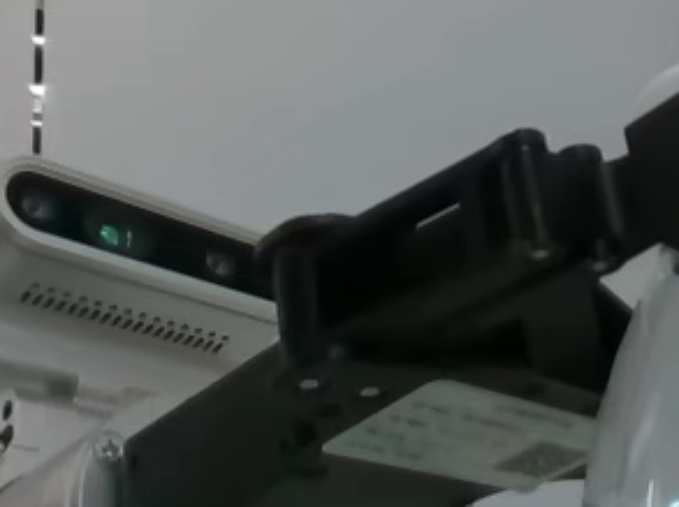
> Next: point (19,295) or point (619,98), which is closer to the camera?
Point (19,295)
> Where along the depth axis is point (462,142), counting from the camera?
82.0 centimeters
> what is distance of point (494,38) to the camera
82.9 centimeters
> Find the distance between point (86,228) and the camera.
23.2 centimeters
